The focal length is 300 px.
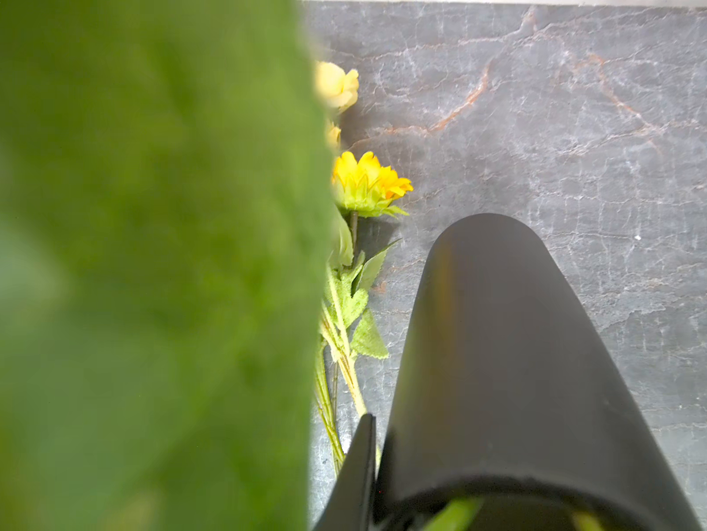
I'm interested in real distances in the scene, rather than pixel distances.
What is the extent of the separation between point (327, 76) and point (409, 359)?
24.9cm

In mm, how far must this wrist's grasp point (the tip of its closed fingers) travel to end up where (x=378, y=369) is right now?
211

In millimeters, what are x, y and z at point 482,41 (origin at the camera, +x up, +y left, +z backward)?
(201, -125, -271)

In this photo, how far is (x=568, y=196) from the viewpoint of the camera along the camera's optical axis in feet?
0.832

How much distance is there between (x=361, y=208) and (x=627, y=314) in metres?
0.257

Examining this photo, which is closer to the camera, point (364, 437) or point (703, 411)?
point (364, 437)

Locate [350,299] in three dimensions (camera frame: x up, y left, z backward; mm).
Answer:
(-26, 1, -246)

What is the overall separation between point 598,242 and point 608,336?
3.21 inches

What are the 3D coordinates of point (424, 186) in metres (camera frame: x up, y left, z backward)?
(0.072, -0.072, -0.286)

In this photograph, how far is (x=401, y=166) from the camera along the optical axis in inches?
11.46

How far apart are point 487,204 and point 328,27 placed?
0.773ft

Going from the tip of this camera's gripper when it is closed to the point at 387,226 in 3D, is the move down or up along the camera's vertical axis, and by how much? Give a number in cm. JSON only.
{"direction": "up", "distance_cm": 8.6}

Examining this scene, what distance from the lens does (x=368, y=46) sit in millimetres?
298

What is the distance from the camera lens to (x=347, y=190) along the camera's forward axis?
248mm

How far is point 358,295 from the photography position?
0.800ft

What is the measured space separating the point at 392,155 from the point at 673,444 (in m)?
0.359

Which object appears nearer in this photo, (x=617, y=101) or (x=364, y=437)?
(x=364, y=437)

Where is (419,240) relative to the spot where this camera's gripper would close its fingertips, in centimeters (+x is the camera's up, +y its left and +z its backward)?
(7.3, -5.6, -19.3)

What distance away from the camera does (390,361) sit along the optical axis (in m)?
0.296

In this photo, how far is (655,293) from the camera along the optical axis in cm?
23.7

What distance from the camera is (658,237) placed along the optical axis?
236 mm

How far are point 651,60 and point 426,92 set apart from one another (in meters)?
0.201

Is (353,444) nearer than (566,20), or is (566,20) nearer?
(353,444)

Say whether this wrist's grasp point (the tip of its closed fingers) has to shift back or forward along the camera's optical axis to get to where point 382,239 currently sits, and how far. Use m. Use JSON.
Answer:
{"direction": "forward", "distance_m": 0.201}

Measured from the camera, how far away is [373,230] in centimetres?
29.8
